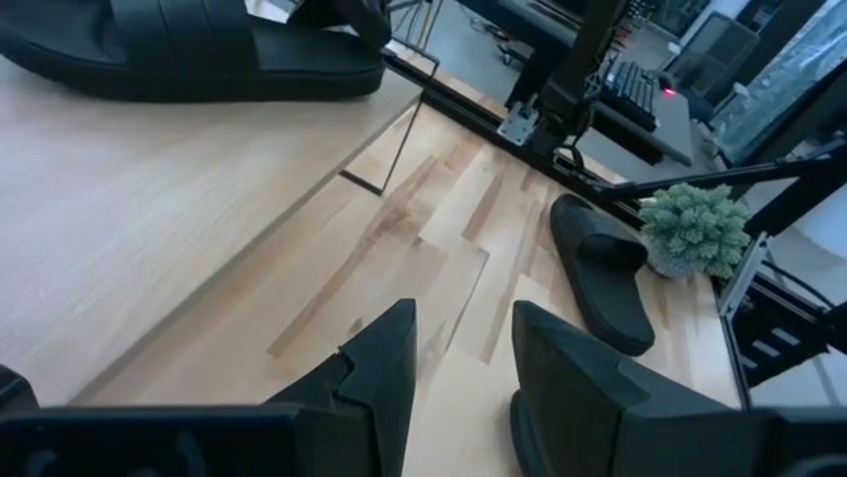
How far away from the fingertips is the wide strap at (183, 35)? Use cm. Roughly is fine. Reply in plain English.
The gap from the gripper tips to the wide strap at (183, 35) is around 20 cm.
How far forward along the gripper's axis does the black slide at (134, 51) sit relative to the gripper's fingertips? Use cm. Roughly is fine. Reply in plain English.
Measured along the approach axis, the fingertips are short of the black slide at (134, 51) by 12 cm.
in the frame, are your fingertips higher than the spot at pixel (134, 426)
Yes.
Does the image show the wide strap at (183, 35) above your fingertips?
Yes.
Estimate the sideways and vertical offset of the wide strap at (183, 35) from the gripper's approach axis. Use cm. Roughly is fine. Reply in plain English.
Aligning the claw with the wide strap at (183, 35) in the gripper's frame takes 13 cm to the left and 8 cm up.
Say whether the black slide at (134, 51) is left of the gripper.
Yes.
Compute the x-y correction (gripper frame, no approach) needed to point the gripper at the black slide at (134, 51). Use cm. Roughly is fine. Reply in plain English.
The alignment correction needed for the black slide at (134, 51) in the tool frame is 15 cm to the left and 7 cm up.
